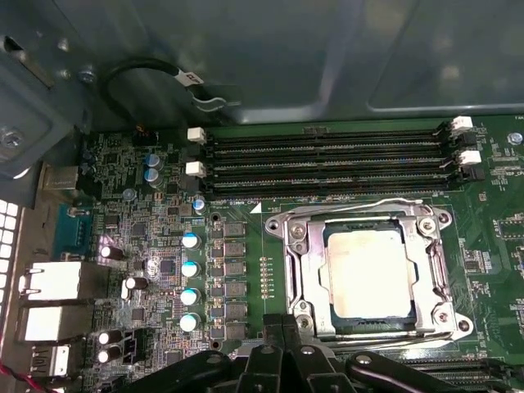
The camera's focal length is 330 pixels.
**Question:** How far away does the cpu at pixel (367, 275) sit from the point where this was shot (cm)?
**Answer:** around 16.4cm

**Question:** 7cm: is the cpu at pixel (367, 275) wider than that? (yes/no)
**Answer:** no

